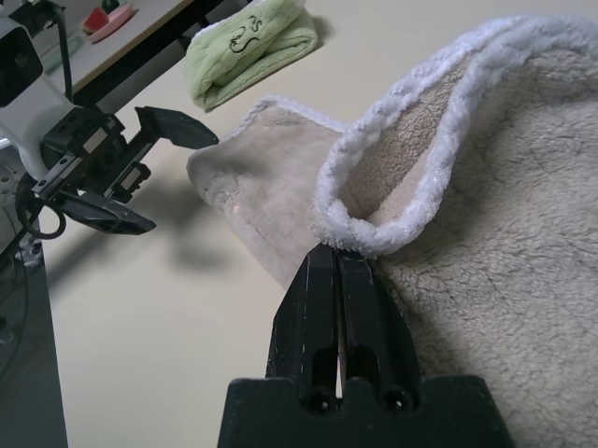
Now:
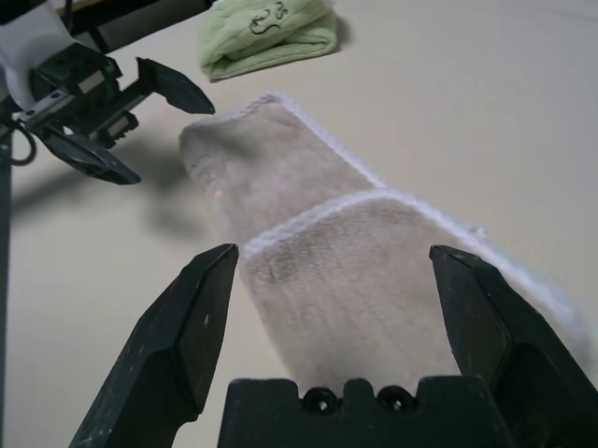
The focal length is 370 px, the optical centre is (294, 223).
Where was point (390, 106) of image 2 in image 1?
[387, 75]
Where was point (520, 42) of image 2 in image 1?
out of view
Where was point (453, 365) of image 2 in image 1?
hidden
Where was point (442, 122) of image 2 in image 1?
hidden
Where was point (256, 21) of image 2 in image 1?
[234, 41]
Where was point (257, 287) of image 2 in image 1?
hidden
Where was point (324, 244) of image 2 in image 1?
hidden
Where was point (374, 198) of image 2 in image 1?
hidden
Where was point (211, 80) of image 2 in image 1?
[206, 110]
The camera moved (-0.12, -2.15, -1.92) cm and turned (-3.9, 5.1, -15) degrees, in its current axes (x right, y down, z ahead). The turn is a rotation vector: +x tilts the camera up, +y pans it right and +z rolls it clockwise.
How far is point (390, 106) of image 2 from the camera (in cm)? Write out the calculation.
Match in image 1: (387, 75)
Lens distortion: small
Corrected for the turn = (387, 75) rotated by (3.9, -5.1, 15) degrees = (393, 74)
Shift in y = 74 - 106 = -32 px
Pixels from centre = 74 - 223 = -149 px
Depth = (focal length × move down - pixels from centre × move ahead) / shift = (370 × (-2.15) - (-149) × (-1.92)) / (-32) = (-795.5 - 286.08) / (-32) = -1081.58 / (-32) = 33.8 cm
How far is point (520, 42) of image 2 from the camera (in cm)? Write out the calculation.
Match in image 1: out of view, so can't triangulate
Depth ≈ 36.7 cm
